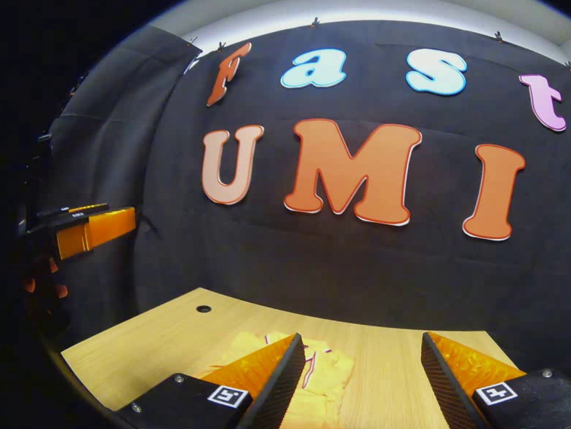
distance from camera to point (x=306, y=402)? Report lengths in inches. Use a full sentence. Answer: Point (x=306, y=402) is at a depth of 11.5 in.
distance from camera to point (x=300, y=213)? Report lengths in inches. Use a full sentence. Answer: Point (x=300, y=213) is at a depth of 26.6 in.
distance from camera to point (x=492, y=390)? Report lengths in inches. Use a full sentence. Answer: Point (x=492, y=390) is at a depth of 1.3 in.
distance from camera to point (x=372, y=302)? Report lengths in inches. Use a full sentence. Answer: Point (x=372, y=302) is at a depth of 23.8 in.
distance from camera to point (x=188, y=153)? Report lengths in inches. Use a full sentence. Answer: Point (x=188, y=153) is at a depth of 33.0 in.
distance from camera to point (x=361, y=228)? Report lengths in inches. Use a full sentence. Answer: Point (x=361, y=228) is at a depth of 23.6 in.
